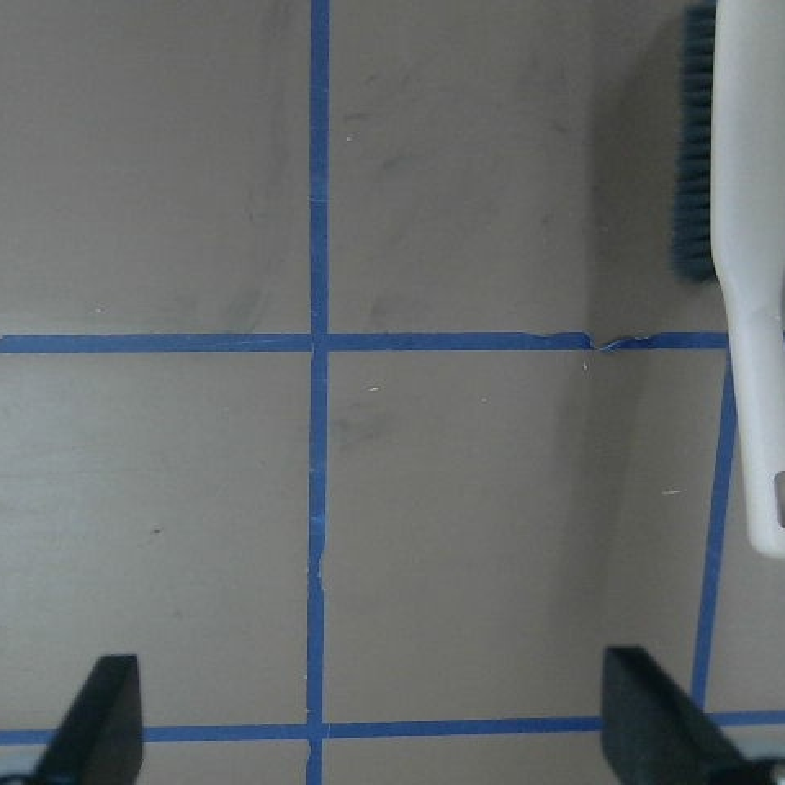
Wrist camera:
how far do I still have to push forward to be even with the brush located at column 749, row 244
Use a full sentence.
The approach-axis offset between the TCP and the brush located at column 749, row 244 is 218mm.

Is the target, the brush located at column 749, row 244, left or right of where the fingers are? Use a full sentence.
Relative to my fingers, the brush located at column 749, row 244 is on my right.

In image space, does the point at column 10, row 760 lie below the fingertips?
Yes.

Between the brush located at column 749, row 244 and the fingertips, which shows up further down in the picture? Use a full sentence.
The fingertips are further down in the picture.

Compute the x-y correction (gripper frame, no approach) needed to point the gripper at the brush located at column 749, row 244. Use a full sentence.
The sideways and vertical offset from the gripper's axis to the brush located at column 749, row 244 is 201mm right and 111mm up.

